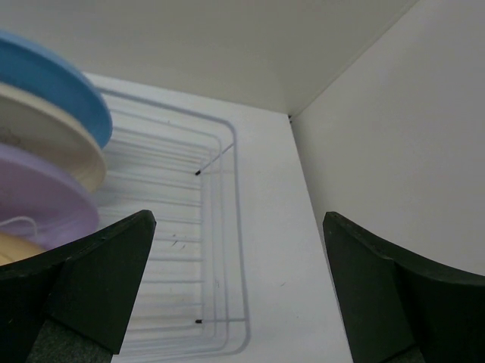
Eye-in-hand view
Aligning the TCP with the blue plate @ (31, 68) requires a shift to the left.
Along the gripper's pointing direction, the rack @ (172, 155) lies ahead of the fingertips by 0.275 meters.
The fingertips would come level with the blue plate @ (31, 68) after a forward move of 0.174 meters.
